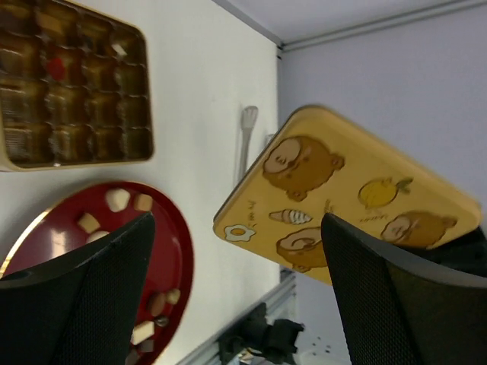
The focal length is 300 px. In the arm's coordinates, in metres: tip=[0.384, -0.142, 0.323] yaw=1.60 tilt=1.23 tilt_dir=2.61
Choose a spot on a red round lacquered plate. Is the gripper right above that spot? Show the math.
Red round lacquered plate: at (55, 233)
Going straight down, the gripper lands at: (3, 208)
Gap right in the image ≈ 0.052 m
Gap up in the image ≈ -0.032 m
Image right, in the arm's axes = (cos(yaw), sin(yaw)) = (cos(1.60), sin(1.60)) = (-0.029, 1.000)
Image up, in the arm's axes = (-sin(yaw), cos(yaw)) = (-1.000, -0.029)
Move = gap right · image right + gap up · image up = 0.052 · (-0.029, 1.000) + (-0.032) · (-1.000, -0.029) = (0.030, 0.053) m
Goal = tip + move = (0.384, -0.142) + (0.030, 0.053) = (0.414, -0.089) m
Length of the move = √(0.030² + 0.053²) = 0.061 m
Lined up (within 0.02 m)? 0.061 ≥ 0.02, so no
